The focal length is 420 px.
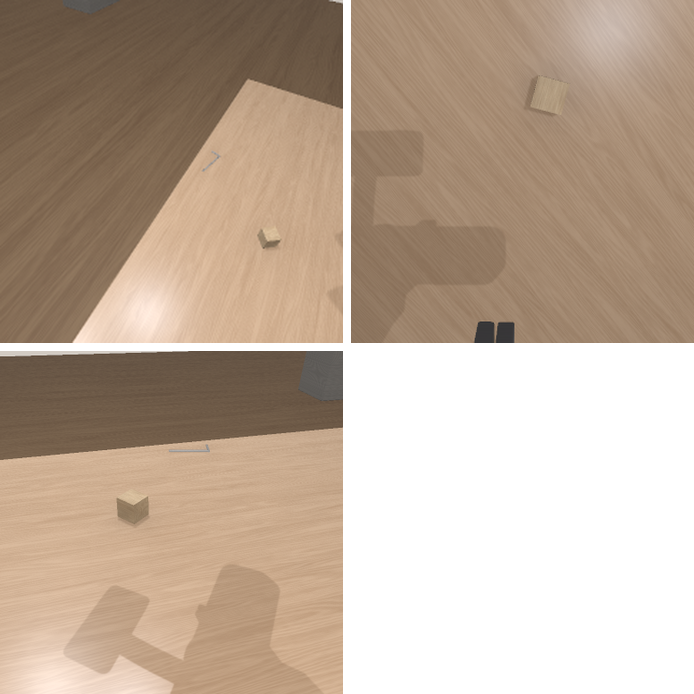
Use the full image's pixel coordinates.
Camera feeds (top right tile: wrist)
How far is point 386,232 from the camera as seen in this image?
0.49 metres

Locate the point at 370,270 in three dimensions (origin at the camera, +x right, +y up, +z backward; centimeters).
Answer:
(-17.8, -11.5, -50.2)

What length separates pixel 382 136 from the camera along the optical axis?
464 millimetres

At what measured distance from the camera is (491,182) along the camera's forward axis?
1.548 ft

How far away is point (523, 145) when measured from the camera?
461mm

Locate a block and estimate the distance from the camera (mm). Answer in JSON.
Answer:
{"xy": [549, 95], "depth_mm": 416}

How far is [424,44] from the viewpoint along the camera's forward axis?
17.29 inches

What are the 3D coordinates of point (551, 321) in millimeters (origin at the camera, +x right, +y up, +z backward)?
(34, -178, -510)

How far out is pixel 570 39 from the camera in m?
0.43

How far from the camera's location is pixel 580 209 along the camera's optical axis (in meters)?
0.48

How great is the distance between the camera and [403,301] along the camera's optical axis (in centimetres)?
51.0
